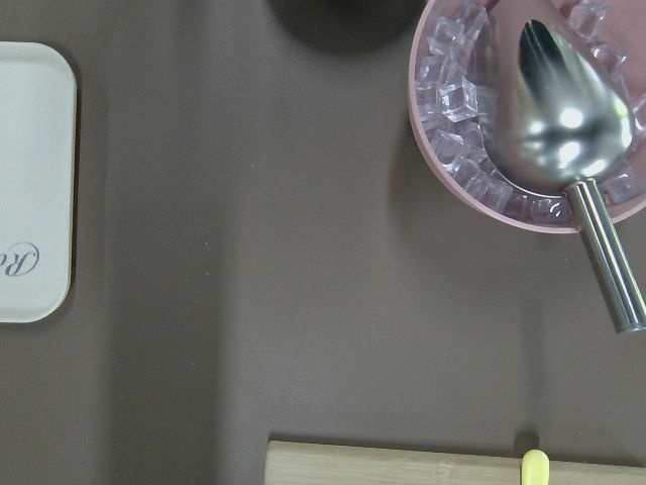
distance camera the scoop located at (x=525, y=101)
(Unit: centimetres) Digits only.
30.6
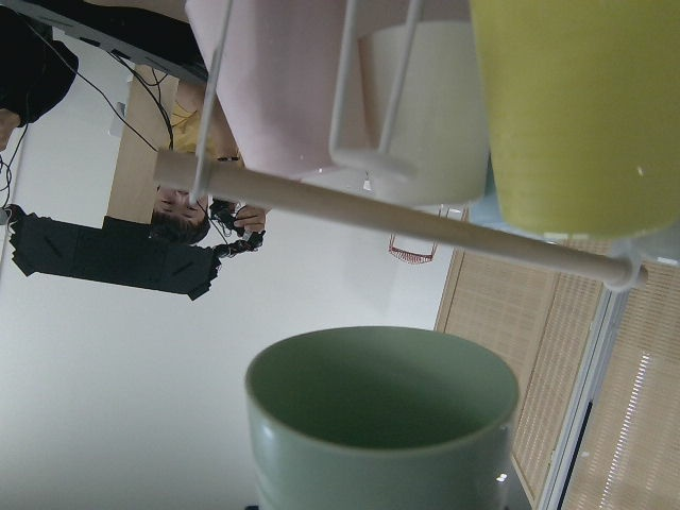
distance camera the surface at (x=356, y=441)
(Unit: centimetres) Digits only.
16.6
